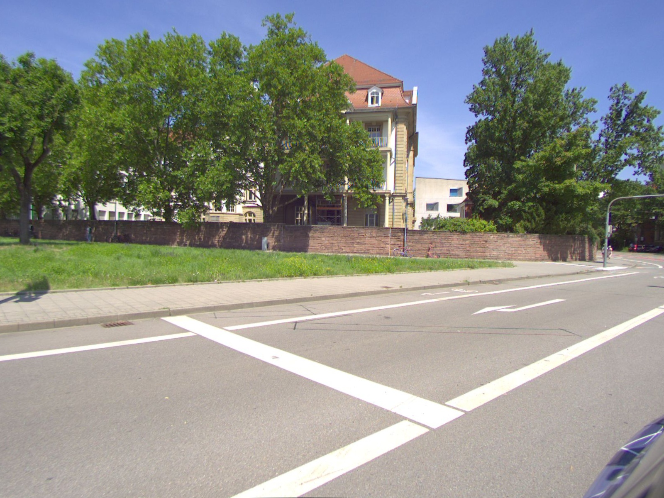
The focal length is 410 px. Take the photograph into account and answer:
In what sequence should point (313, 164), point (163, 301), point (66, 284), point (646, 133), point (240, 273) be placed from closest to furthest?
point (163, 301) < point (66, 284) < point (240, 273) < point (313, 164) < point (646, 133)

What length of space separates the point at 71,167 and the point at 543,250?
42.1 meters

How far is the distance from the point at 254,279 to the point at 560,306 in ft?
27.8

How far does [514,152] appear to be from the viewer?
43.9 metres

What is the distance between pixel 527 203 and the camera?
3827 centimetres

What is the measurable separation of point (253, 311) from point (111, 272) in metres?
5.52

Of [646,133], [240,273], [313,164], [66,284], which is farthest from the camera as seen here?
[646,133]

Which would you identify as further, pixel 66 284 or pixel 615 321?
pixel 66 284

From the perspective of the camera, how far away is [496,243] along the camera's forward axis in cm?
3516

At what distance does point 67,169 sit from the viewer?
115 ft

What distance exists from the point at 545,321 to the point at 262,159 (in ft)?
92.2

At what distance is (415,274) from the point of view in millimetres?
17774

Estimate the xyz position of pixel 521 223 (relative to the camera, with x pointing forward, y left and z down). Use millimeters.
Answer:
(43981, -19469, -2536)

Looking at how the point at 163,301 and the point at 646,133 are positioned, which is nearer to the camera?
the point at 163,301

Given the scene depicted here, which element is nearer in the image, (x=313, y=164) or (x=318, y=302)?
(x=318, y=302)

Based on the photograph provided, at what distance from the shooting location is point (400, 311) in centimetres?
934

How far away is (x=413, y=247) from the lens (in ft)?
112

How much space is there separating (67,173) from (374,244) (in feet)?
96.0

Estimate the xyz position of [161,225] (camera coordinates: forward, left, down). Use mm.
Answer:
(38919, 16558, -2190)

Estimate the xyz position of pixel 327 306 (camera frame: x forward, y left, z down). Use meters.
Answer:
(9.73, 0.13, 1.31)

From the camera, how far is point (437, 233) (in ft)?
112

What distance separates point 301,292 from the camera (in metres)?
11.1

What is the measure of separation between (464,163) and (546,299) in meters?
59.6
